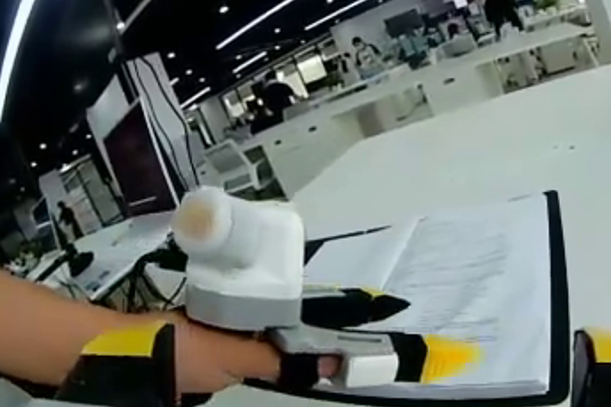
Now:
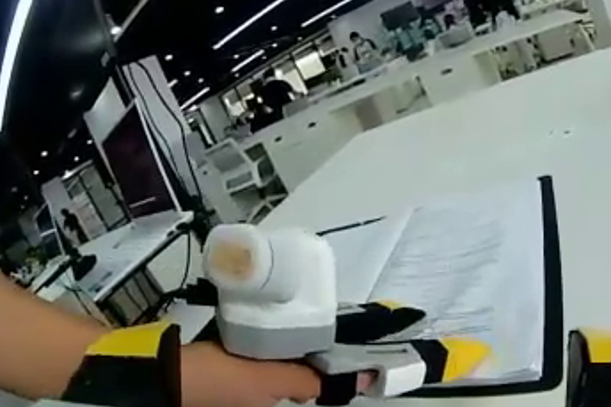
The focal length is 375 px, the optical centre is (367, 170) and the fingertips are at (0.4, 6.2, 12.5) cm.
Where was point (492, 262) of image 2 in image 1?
[499, 273]
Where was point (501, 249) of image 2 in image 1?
[508, 261]
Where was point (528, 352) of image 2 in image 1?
[534, 364]
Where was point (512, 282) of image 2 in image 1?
[518, 293]
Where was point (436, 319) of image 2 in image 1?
[440, 326]
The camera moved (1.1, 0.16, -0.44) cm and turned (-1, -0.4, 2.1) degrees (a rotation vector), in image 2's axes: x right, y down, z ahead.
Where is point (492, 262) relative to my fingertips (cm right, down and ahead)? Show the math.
In image 1: (499, 273)
Lens distortion: too large to triangulate
Estimated depth: about 34.5 cm
Right of the camera: about 12.3 cm
Down from the camera: about 8.9 cm
Offset = (right, down, depth) - fingertips = (12.3, 8.9, 34.5) - (0.4, 6.2, 12.5) = (11.9, 2.7, 22.0) cm
If I closed now, would that point be between the fingertips? no
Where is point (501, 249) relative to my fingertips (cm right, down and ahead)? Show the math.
In image 1: (508, 261)
Lens distortion: too large to triangulate
Estimated depth: about 35.5 cm
Right of the camera: about 13.6 cm
Down from the camera: about 7.9 cm
Offset = (right, down, depth) - fingertips = (13.6, 7.9, 35.5) - (0.4, 6.2, 12.5) = (13.2, 1.7, 23.0) cm
If I closed now, would that point be between the fingertips? no
